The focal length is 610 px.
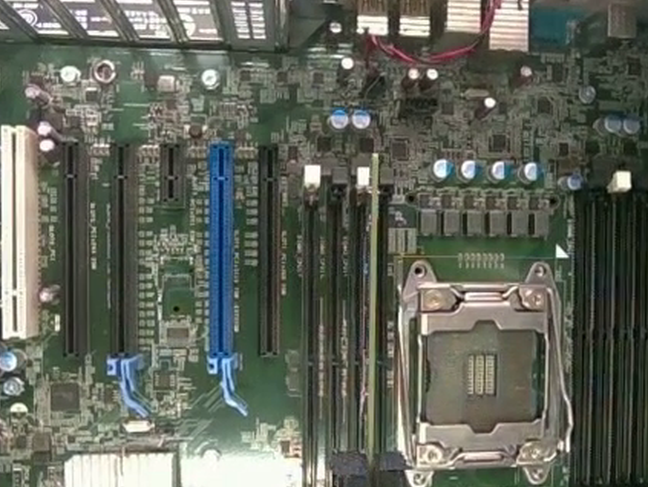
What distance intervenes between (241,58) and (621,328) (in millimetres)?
212

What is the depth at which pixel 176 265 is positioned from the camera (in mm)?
266

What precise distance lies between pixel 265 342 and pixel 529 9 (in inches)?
7.28

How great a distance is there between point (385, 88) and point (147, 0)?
105mm

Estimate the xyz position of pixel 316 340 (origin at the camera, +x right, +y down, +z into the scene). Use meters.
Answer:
(-0.003, 0.043, 0.267)

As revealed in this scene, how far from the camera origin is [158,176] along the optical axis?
0.875 feet

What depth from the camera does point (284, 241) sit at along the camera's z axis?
27.0cm

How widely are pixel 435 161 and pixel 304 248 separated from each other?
7.0 centimetres

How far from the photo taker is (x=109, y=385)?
0.262m

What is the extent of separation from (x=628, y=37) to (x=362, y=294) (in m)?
0.160

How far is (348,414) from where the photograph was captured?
26.6 centimetres

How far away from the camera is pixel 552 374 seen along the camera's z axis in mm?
274

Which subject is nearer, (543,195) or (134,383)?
(134,383)

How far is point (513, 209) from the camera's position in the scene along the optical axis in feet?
0.908

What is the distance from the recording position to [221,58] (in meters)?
0.271

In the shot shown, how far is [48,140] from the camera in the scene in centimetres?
25.6

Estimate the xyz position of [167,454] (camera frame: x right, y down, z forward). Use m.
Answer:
(-0.068, 0.092, 0.258)

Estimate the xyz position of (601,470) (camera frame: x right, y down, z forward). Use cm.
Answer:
(13.0, 10.7, 27.2)

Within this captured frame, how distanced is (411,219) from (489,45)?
8.0 cm
